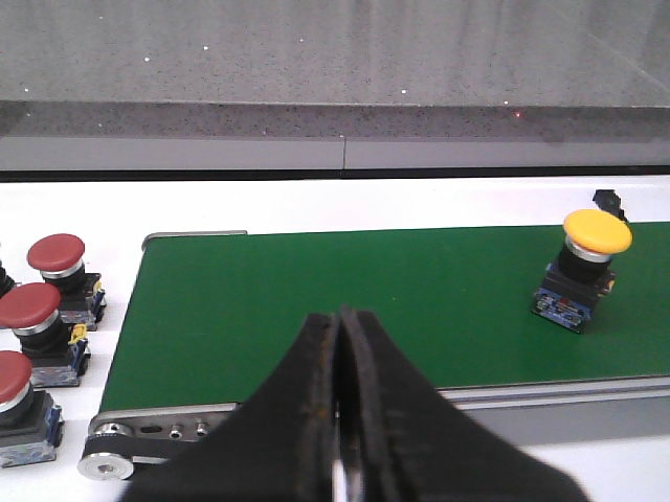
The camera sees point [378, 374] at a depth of 3.3 inches.
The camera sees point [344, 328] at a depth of 4.4 inches.
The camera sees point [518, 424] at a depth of 14.2 inches.
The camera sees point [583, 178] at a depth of 24.4 inches.
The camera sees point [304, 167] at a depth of 23.4 inches.
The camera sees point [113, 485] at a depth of 12.6 inches.
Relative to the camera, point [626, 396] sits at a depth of 12.7 inches.
